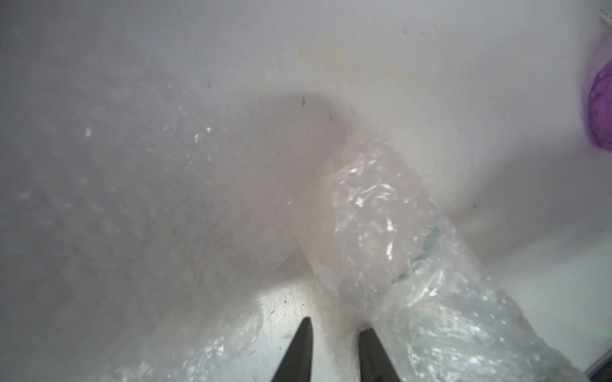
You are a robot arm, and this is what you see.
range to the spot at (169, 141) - 10.8 centimetres
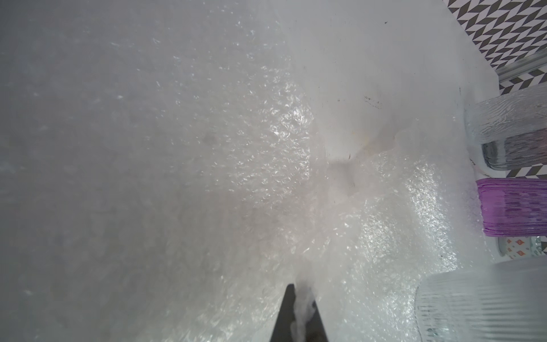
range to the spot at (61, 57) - 10.2 centimetres
